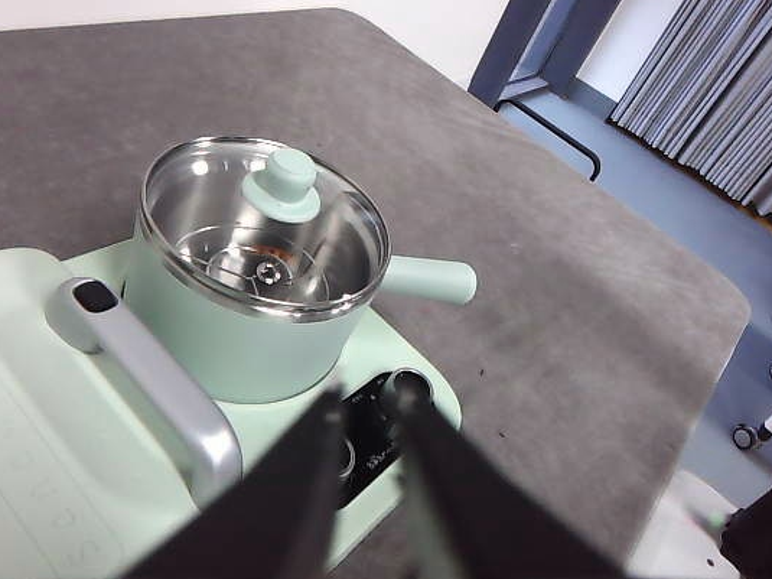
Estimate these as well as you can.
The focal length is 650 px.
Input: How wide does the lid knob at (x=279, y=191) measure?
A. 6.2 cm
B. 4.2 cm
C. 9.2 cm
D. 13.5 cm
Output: B
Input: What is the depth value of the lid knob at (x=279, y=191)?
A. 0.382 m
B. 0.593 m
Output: A
